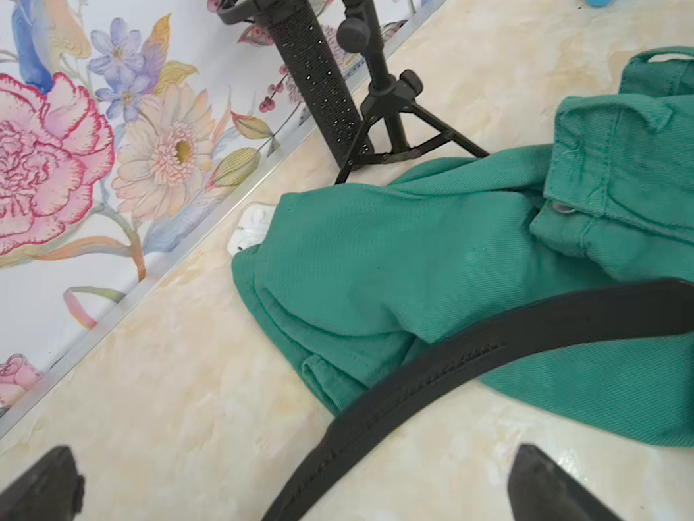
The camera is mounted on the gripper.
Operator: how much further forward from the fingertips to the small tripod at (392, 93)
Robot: 0.283 meters
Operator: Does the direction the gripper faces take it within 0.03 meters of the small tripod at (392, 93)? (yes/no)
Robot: no
